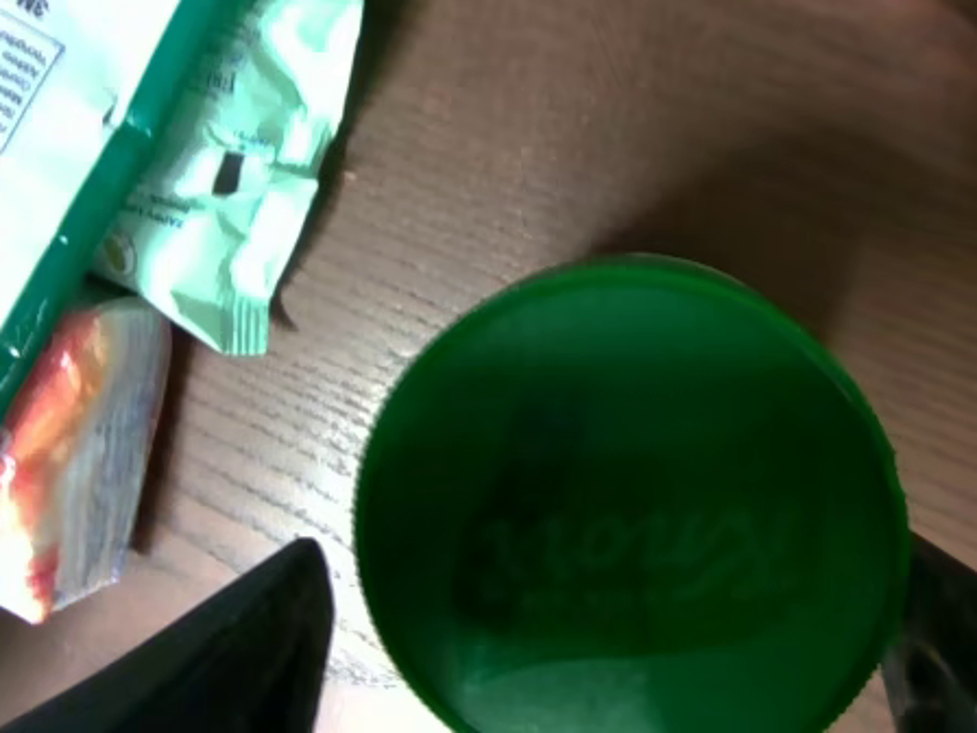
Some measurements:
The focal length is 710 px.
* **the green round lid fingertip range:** 20 millimeters
